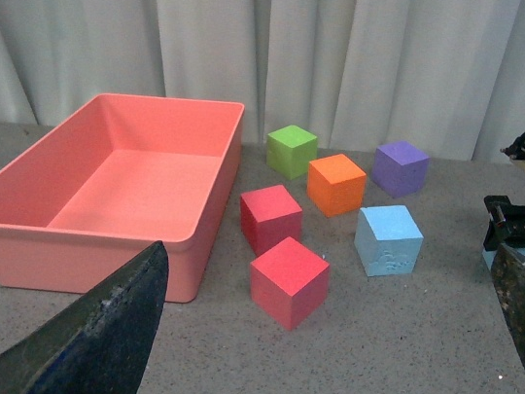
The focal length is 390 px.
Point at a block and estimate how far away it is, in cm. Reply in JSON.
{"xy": [288, 274], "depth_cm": 38.7}
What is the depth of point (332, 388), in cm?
35.1
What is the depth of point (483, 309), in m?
0.433
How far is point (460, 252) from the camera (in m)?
0.511
